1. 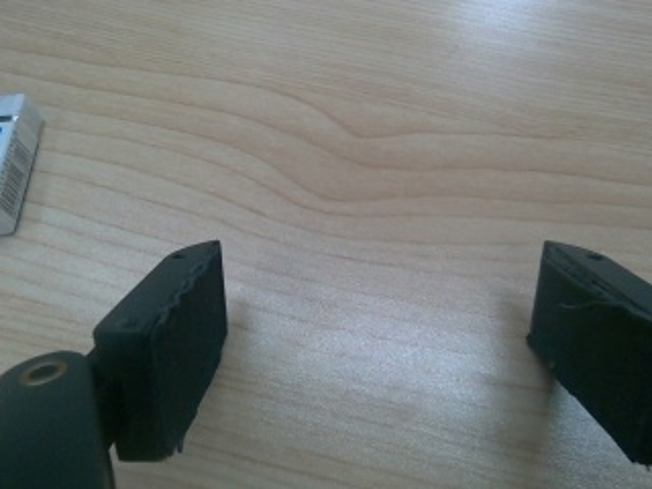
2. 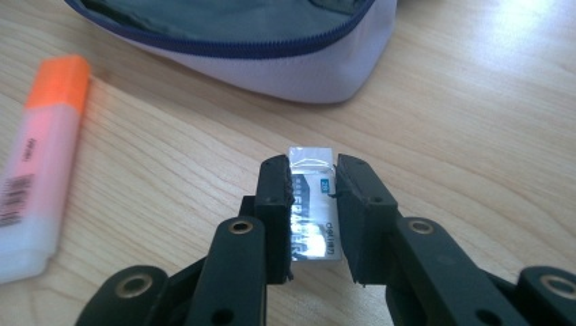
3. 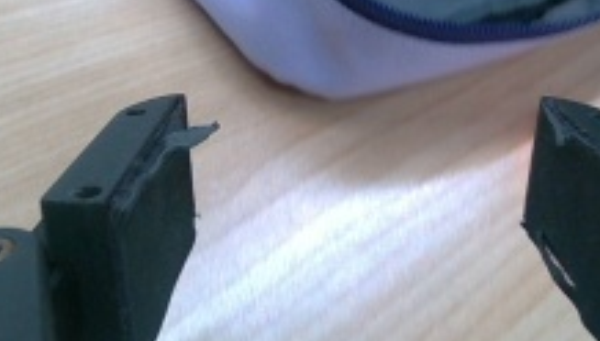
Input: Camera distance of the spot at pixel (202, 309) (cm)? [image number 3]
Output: 14.7 cm
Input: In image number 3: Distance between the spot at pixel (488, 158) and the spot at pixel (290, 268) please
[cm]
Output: 7.3 cm
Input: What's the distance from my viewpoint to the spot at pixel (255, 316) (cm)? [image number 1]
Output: 10.8 cm
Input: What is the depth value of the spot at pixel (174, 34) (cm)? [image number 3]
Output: 19.2 cm
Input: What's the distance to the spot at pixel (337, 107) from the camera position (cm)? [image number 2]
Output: 15.7 cm
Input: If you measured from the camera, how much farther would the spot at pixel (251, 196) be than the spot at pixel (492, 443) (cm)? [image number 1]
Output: 3.3 cm
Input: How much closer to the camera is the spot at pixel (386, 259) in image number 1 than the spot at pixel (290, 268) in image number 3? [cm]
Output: 4.2 cm
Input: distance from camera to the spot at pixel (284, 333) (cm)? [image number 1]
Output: 10.6 cm
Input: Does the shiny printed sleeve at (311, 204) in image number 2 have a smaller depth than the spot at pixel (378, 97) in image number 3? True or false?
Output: true
